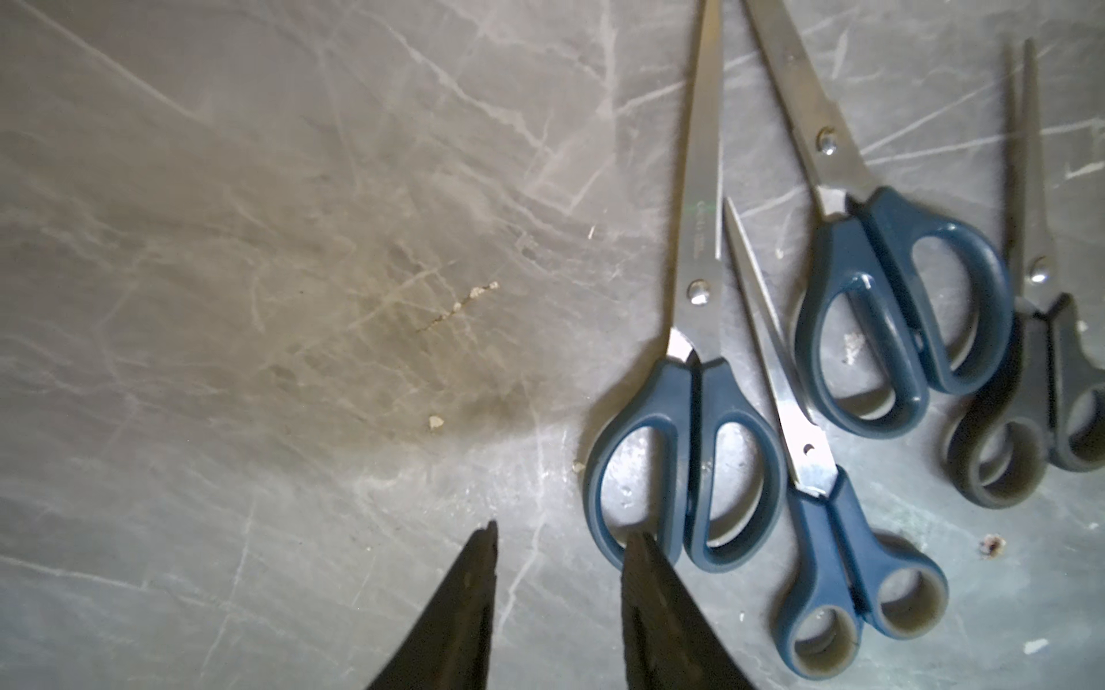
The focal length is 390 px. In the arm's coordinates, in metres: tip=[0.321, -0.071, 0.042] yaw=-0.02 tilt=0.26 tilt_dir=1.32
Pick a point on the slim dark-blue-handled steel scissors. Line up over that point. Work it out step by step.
Slim dark-blue-handled steel scissors: at (872, 228)
Spot straight below the gripper: (548, 471)
Error right in the image ~ 0.096 m
Error up in the image ~ 0.074 m
Image right, in the arm's axes = (cos(yaw), sin(yaw)) = (cos(-0.02), sin(-0.02)) = (1.000, -0.020)
Image up, in the arm's axes = (-sin(yaw), cos(yaw)) = (0.020, 1.000)
Move = error right * image right + error up * image up = 0.096 * (1.000, -0.020) + 0.074 * (0.020, 1.000) = (0.097, 0.072) m
Target = tip + move = (0.321, -0.071) + (0.097, 0.072) = (0.418, 0.001) m
Length of the move = sqrt(0.097**2 + 0.072**2) = 0.121 m
Lined up to begin with (within 0.02 m)? 0.121 >= 0.02, so no
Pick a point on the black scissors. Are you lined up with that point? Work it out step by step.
Black scissors: at (1010, 398)
Spot straight below the gripper: (548, 471)
Error right in the image ~ 0.153 m
Error up in the image ~ 0.023 m
Image right, in the arm's axes = (cos(yaw), sin(yaw)) = (cos(-0.02), sin(-0.02)) = (1.000, -0.020)
Image up, in the arm's axes = (-sin(yaw), cos(yaw)) = (0.020, 1.000)
Move = error right * image right + error up * image up = 0.153 * (1.000, -0.020) + 0.023 * (0.020, 1.000) = (0.153, 0.020) m
Target = tip + move = (0.321, -0.071) + (0.153, 0.020) = (0.474, -0.051) m
Length of the move = sqrt(0.153**2 + 0.020**2) = 0.154 m
Lined up (within 0.02 m)? 0.154 >= 0.02, so no
